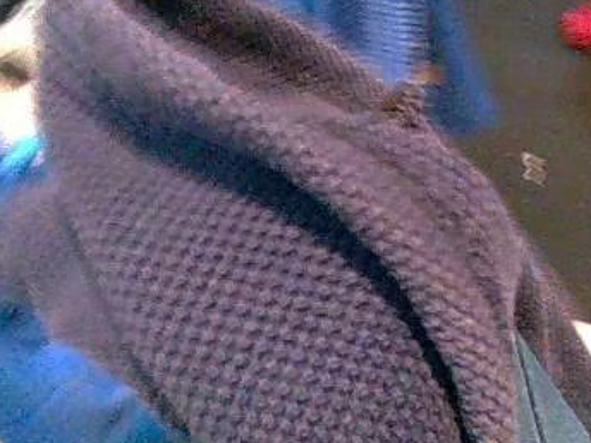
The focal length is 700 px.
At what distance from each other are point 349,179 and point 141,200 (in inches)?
0.82

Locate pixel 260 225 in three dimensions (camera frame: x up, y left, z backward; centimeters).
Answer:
(0.0, 0.3, -6.4)

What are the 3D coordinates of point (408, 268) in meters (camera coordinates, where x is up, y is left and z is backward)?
(-0.004, -0.010, -0.061)

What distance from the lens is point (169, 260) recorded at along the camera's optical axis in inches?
2.59

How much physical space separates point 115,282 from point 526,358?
0.044m

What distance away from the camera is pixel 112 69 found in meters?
0.069

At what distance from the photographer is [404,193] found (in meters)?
0.066

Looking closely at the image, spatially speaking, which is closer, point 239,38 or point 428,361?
point 428,361

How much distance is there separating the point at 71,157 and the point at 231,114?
20 mm

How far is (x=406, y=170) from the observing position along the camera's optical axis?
68 millimetres

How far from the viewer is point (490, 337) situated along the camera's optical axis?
0.206 feet

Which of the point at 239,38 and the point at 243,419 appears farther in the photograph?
the point at 239,38

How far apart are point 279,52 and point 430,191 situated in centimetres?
3.0

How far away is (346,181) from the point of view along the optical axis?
0.062 m

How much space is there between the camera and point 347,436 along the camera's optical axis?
0.059 meters

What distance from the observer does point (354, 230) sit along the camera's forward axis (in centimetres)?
6.2

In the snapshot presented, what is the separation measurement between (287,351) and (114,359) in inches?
0.85

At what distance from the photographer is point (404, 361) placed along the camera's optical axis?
0.061 metres

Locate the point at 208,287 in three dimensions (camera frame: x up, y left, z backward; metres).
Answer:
(-0.006, 0.008, -0.064)
